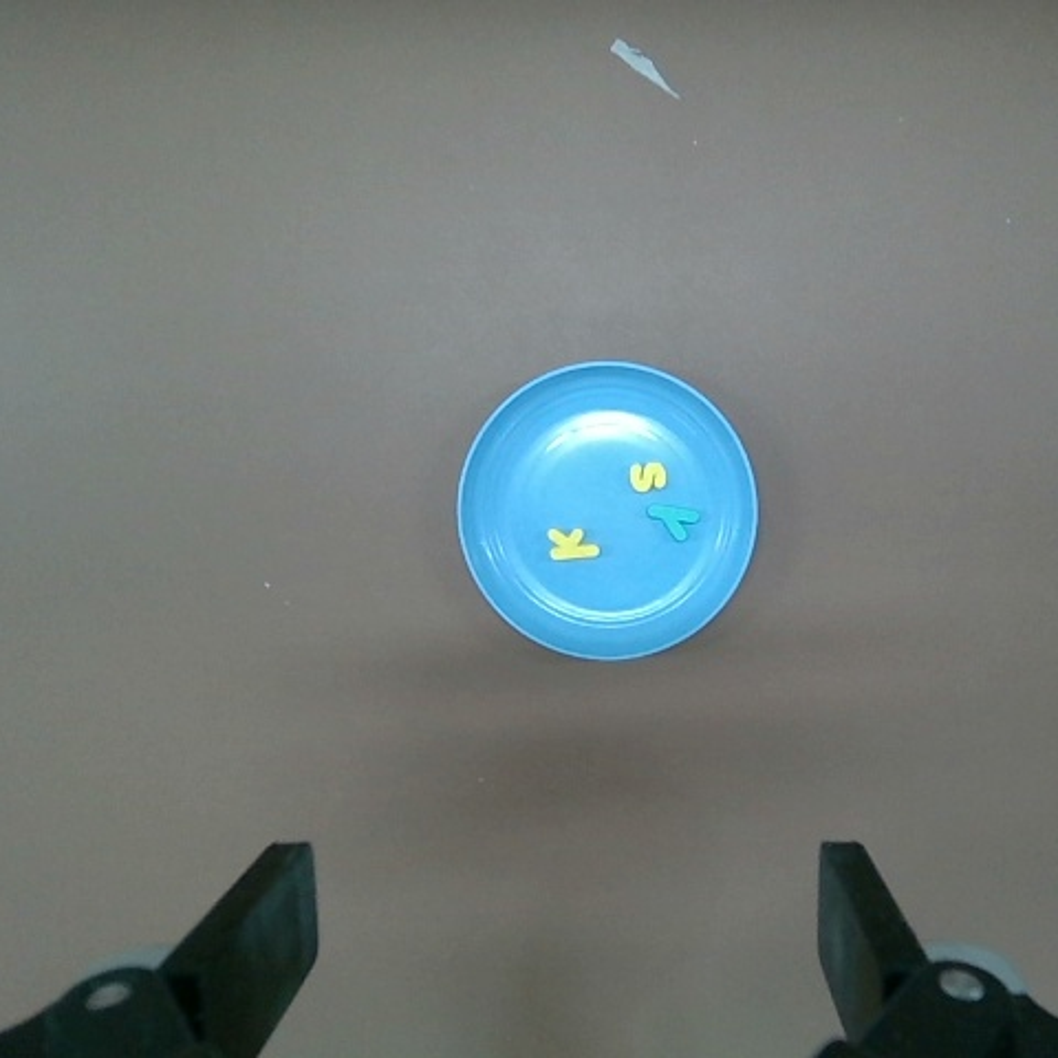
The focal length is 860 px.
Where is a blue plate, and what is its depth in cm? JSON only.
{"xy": [609, 505], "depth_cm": 58.2}
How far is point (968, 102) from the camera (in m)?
0.56
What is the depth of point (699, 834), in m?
0.62
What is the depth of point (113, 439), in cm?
58.1
